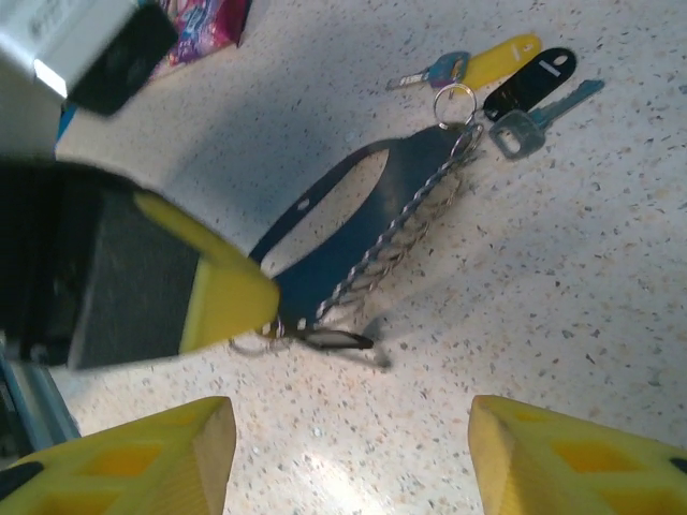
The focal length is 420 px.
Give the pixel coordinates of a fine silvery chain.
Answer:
(403, 220)

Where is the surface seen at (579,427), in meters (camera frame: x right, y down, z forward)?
(0.041, 0.029, 0.073)

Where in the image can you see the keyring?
(360,205)

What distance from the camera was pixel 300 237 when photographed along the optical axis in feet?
0.855

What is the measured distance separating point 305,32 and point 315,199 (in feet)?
0.510

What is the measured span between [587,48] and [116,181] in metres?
0.218

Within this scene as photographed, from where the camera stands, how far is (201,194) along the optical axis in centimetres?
33.1

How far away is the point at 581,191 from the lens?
7.14 inches

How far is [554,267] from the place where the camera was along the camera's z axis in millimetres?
177

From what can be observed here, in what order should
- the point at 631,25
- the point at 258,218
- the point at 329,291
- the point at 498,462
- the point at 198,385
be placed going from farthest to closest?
the point at 258,218 > the point at 198,385 > the point at 631,25 > the point at 329,291 > the point at 498,462

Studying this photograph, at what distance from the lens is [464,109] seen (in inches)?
8.93

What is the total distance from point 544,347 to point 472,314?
32 mm

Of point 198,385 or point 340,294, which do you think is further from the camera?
point 198,385

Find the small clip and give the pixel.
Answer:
(323, 341)

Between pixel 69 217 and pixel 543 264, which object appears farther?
pixel 543 264

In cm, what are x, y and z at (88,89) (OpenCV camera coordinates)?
(-7.8, -5.2, 12.6)

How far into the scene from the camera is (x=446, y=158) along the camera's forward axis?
208 mm

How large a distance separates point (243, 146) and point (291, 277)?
0.175m

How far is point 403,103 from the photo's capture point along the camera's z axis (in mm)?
251

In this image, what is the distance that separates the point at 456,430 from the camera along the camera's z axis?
0.581ft
